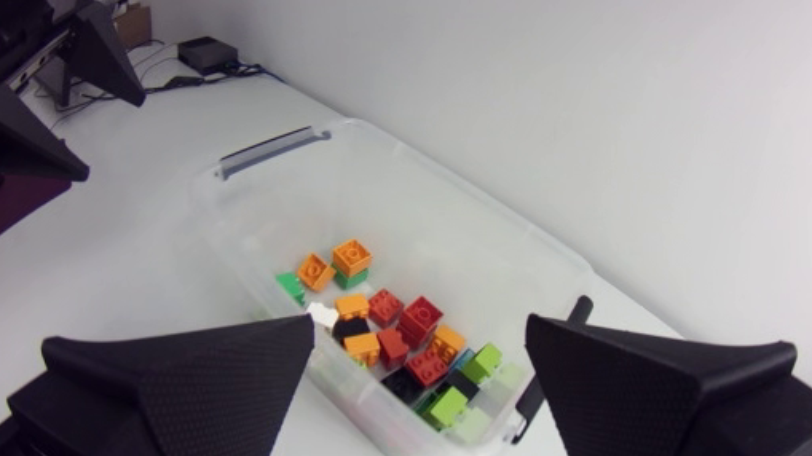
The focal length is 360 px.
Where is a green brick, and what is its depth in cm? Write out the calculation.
Location: (479, 367)
Edge pixels: (469, 377), (499, 350)
Span in the image = √((499 − 469)² + (377 − 350)²) = 40 px
Physical span ≈ 3.7 cm
Depth = focal length × physical span / span in the image = 360 × 3.7 / 40 = 33.3 cm
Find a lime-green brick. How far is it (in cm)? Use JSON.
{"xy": [447, 407], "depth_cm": 27.4}
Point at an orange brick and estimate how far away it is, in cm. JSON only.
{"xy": [351, 257], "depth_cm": 39.2}
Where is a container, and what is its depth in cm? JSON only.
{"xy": [327, 185], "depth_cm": 36.7}
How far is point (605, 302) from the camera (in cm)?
48.5
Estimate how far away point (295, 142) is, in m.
0.315
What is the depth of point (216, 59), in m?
0.788
